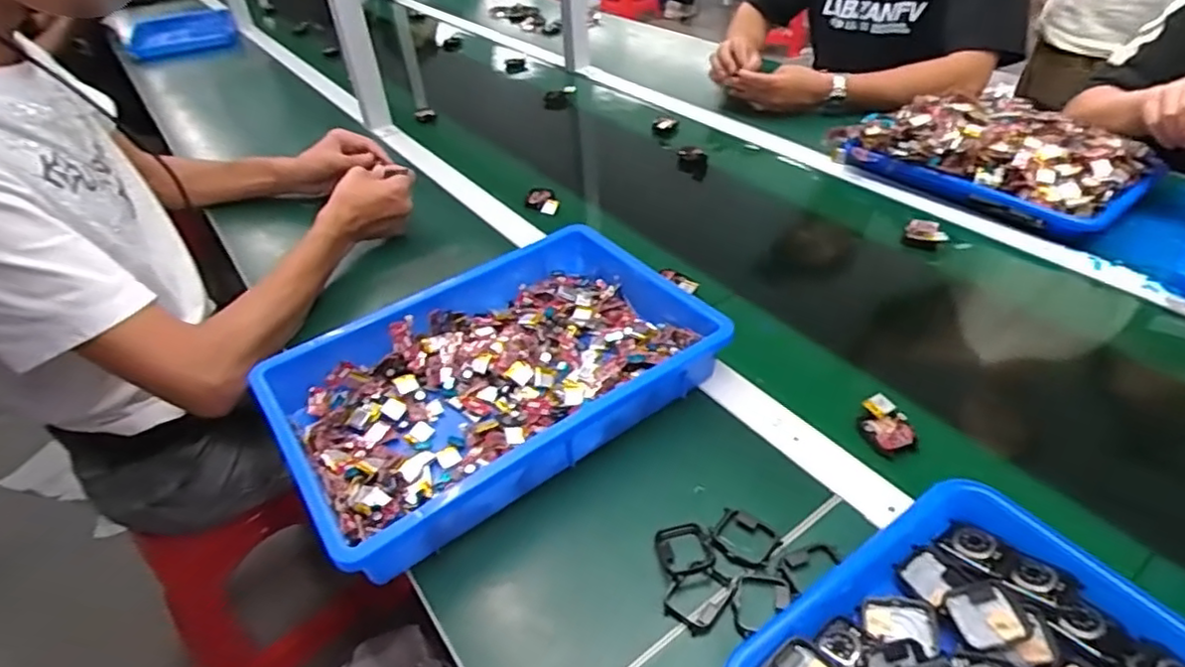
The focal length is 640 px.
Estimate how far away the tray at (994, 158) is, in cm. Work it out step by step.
Opposite edges: (869, 114), (1133, 206)
Physical span: about 35.6 cm
Apparent span = sqrt((1133 - 869)^2 + (206 - 114)^2) = 280 px
Depth = focal length * physical span / apparent span = 640 * 35.6 / 280 = 81.4 cm
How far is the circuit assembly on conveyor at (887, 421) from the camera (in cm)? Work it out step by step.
Opposite edges: (864, 399), (913, 449)
Physical span: about 5.8 cm
Apparent span = sqrt((913 - 864)^2 + (449 - 399)^2) = 70 px
Depth = focal length * physical span / apparent span = 640 * 5.8 / 70 = 53.0 cm
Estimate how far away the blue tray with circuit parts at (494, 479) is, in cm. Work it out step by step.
Opposite edges: (307, 516), (719, 310)
Physical span: about 42.0 cm
Apparent span = sqrt((719 - 307)^2 + (516 - 310)^2) = 461 px
Depth = focal length * physical span / apparent span = 640 * 42.0 / 461 = 58.3 cm
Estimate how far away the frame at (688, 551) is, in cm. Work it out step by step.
Opposite edges: (655, 553), (710, 537)
Physical span: about 4.1 cm
Apparent span = sqrt((710 - 655)^2 + (553 - 537)^2) = 57 px
Depth = focal length * physical span / apparent span = 640 * 4.1 / 57 = 46.0 cm
